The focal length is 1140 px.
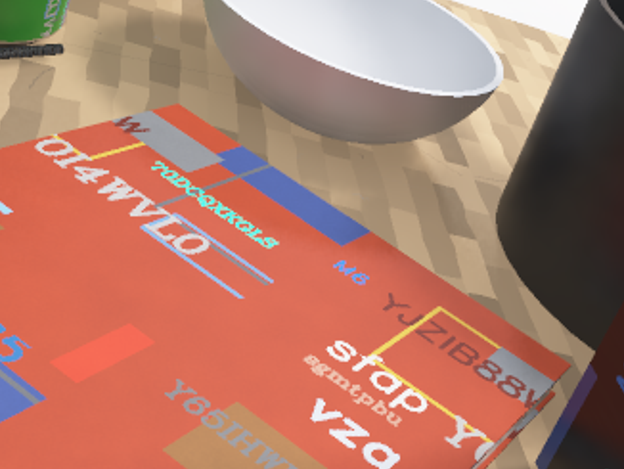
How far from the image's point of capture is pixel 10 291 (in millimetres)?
282

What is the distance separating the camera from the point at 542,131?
0.40 m

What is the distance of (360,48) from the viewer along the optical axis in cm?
49.0

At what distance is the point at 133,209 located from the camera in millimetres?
328

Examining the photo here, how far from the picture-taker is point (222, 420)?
0.27m

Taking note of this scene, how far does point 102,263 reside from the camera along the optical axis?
0.992ft
